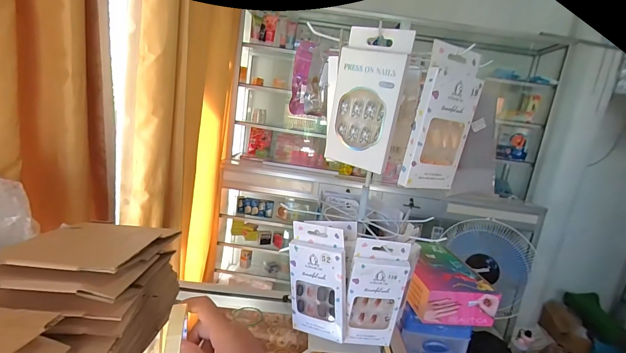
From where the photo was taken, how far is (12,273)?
0.358 m

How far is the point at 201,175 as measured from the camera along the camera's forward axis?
151.1cm

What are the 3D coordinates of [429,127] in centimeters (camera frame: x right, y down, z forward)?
(11.5, -4.9, 31.0)

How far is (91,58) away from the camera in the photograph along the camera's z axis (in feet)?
2.429

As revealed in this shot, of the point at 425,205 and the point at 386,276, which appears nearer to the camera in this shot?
the point at 386,276

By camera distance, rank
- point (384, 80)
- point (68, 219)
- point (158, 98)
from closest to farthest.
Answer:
point (384, 80), point (68, 219), point (158, 98)

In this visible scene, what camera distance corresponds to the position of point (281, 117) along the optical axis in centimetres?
208.6

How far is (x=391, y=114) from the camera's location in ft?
1.006

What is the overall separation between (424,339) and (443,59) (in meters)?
0.521

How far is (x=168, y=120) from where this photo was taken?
1117mm

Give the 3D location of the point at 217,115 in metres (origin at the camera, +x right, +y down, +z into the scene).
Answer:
(-0.464, -0.294, 1.522)

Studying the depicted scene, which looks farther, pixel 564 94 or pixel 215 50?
pixel 564 94

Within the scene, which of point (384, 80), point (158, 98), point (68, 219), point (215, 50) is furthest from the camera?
point (215, 50)

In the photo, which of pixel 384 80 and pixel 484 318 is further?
pixel 484 318

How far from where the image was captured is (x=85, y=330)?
0.367 meters

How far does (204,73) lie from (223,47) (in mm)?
202

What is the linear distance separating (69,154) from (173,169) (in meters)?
0.460

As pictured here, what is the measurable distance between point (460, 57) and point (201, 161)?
4.420 ft

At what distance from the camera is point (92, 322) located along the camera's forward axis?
372mm

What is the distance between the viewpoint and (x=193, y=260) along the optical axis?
1.583m

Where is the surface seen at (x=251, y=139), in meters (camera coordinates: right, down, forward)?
(-0.423, -0.255, 2.140)

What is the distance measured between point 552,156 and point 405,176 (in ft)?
7.517

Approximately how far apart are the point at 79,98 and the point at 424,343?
886 millimetres
